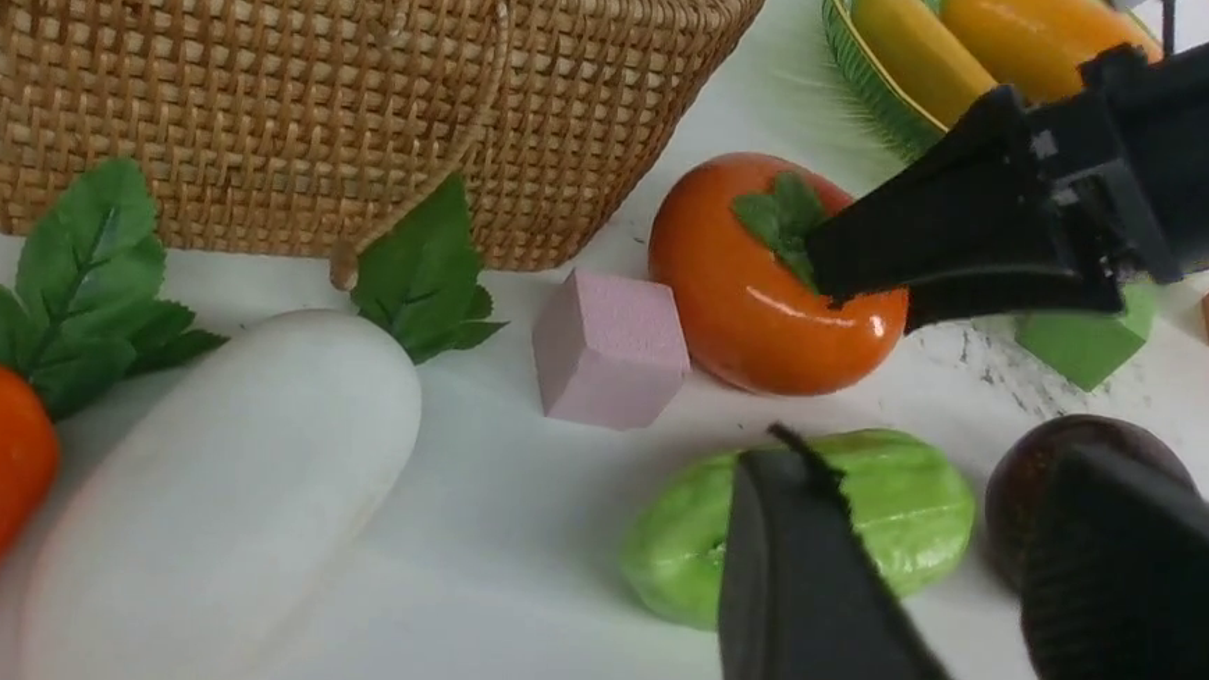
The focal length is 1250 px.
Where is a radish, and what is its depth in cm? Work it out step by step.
Pixel: (216, 516)
Opposite edges: (117, 445), (308, 596)
Size in the image = √((308 - 117)² + (596 - 445)²) = 243 px
Real size ≈ 5.5 cm
Distance = focal length × real size / size in the image = 1250 × 5.5 / 243 = 28.3 cm
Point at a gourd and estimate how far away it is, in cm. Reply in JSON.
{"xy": [909, 492], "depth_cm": 35.4}
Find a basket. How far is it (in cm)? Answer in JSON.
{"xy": [308, 36], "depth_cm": 32.9}
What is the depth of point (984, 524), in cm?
41.5
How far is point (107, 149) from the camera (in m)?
0.344
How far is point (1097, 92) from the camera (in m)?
0.333
